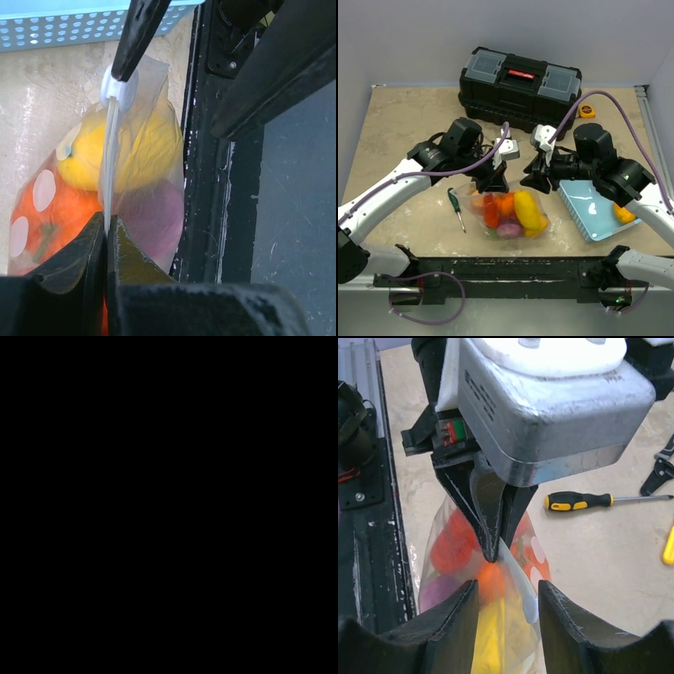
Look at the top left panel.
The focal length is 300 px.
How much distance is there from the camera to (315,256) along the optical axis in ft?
1.52

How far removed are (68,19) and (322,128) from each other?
1.314ft

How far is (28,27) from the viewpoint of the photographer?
0.926 ft

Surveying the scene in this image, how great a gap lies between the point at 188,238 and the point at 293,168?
194 millimetres

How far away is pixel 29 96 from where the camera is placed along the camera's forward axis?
33.0cm

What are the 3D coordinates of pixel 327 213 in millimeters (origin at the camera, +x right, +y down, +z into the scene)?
(232, 68, 481)

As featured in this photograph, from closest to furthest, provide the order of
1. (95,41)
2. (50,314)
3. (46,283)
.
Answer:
(50,314) → (46,283) → (95,41)

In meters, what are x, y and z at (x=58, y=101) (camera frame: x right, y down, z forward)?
(-0.129, -0.079, 0.344)

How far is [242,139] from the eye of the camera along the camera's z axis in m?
0.43

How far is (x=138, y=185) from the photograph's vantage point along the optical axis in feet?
0.56

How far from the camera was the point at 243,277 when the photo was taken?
411 mm

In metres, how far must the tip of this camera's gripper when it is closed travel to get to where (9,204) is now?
0.22

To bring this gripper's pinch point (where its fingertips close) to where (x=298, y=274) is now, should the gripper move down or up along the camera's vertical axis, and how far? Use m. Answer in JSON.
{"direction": "down", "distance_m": 0.123}

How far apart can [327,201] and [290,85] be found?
467 mm

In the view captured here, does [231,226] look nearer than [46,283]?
No

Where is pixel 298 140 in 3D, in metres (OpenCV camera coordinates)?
(0.189, -0.040, 0.475)

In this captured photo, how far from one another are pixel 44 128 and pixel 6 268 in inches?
6.27

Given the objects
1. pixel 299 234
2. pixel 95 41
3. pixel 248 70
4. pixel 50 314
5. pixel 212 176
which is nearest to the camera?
pixel 50 314

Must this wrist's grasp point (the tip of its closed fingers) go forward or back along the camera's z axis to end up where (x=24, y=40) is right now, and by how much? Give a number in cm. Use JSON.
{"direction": "forward", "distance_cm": 16.2}

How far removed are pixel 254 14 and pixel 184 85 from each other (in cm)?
12.4

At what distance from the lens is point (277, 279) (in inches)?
17.01

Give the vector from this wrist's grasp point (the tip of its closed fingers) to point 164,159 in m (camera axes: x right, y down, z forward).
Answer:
(0.026, -0.031, 0.049)

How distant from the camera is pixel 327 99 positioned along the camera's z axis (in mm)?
507

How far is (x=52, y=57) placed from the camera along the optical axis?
346 mm

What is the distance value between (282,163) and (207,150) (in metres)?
0.12

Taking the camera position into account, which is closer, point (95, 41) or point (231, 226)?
point (95, 41)
